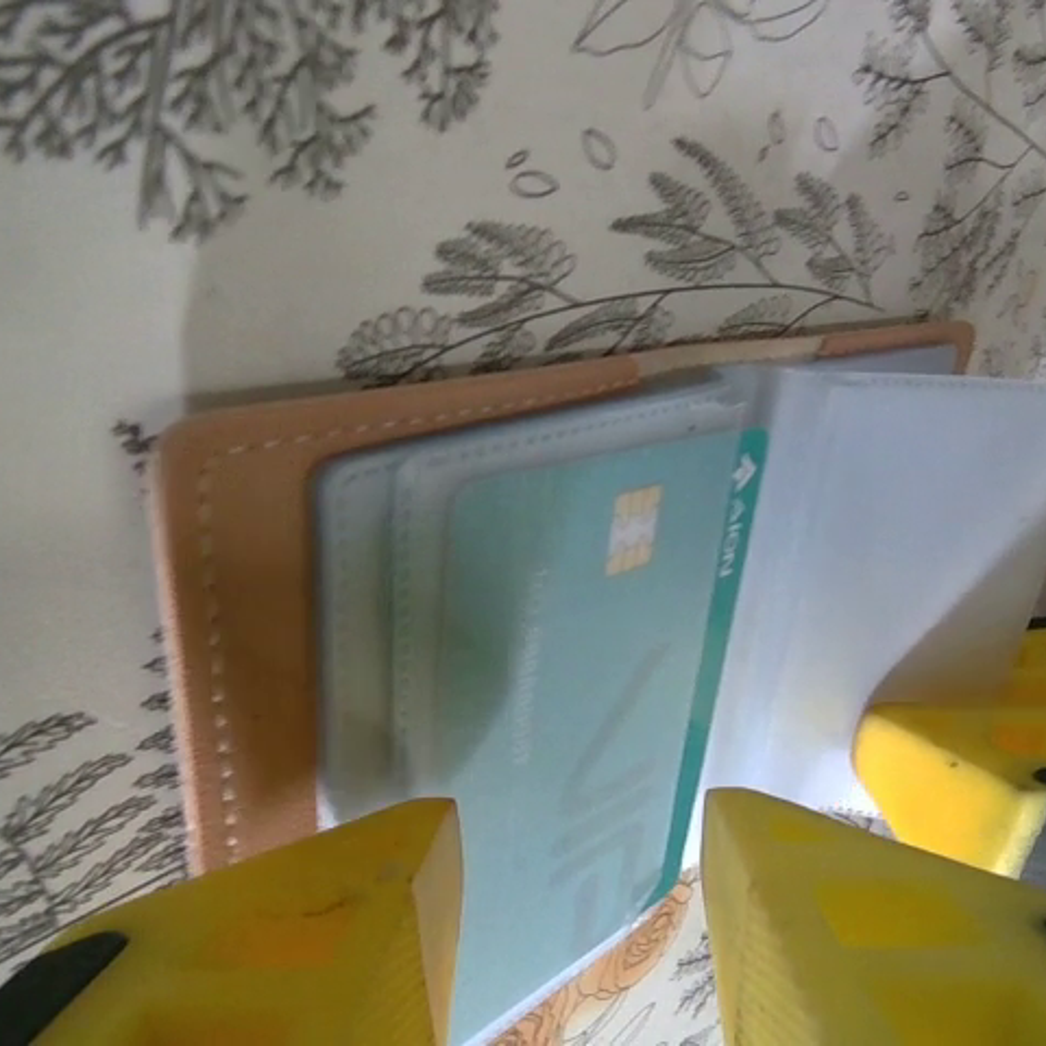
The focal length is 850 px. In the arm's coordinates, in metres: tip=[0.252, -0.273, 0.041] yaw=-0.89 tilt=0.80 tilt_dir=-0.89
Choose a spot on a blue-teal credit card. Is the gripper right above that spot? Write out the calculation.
Blue-teal credit card: at (582, 565)
Spot straight below the gripper: (497, 772)
Offset right in the image ≈ 0.015 m
Offset up in the image ≈ 0.023 m
Image right, in the arm's axes = (cos(yaw), sin(yaw)) = (cos(-0.89), sin(-0.89)) = (0.629, -0.777)
Image up, in the arm's axes = (-sin(yaw), cos(yaw)) = (0.777, 0.629)
Move = offset right · image right + offset up · image up = 0.015 · (0.629, -0.777) + 0.023 · (0.777, 0.629) = (0.027, 0.003) m
Target = tip + move = (0.252, -0.273) + (0.027, 0.003) = (0.279, -0.270) m
Distance to move = √(0.027² + 0.003²) = 0.027 m
Lined up (within 0.02 m)? 0.027 ≥ 0.02, so no
